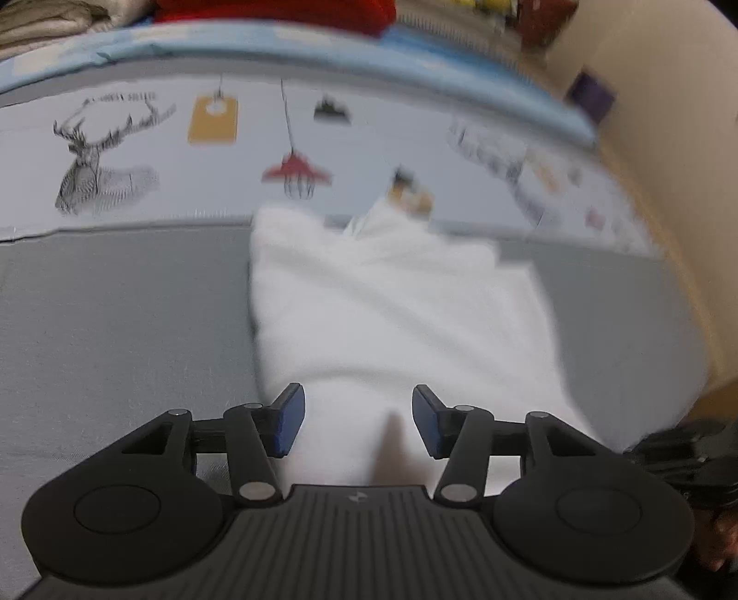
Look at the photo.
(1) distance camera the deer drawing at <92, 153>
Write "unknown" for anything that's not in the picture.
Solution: Roughly 26.9 cm.
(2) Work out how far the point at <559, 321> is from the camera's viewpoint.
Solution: Depth: 36.8 cm.
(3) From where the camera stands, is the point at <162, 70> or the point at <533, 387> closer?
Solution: The point at <533, 387> is the nearer one.
